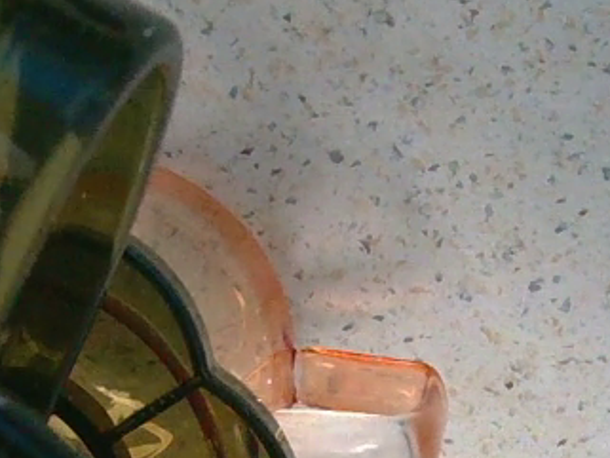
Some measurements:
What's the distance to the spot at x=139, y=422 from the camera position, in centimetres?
Approximately 10.3 centimetres.
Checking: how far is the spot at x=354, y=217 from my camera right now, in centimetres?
Approximately 19.6 centimetres.
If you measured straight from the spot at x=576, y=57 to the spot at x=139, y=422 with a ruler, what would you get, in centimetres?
Approximately 14.8 centimetres.
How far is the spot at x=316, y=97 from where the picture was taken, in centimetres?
Approximately 19.1 centimetres.
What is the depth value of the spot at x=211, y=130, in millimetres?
Approximately 190 millimetres.
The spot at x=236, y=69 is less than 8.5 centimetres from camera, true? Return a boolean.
False
